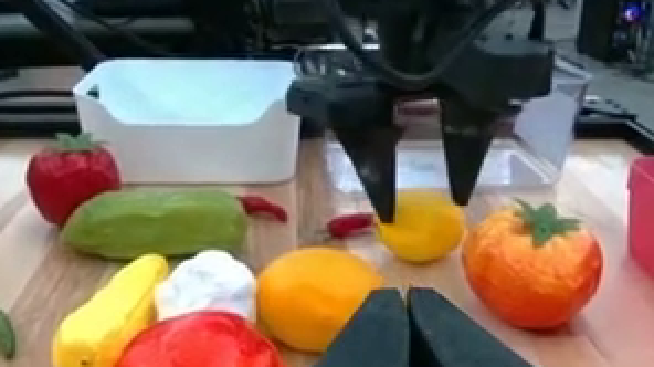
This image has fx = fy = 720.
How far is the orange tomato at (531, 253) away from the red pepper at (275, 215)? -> My estimate is 9.0 inches.
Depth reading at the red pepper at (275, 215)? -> Close to 22.2 inches.
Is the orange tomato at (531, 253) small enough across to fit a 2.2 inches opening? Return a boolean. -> False
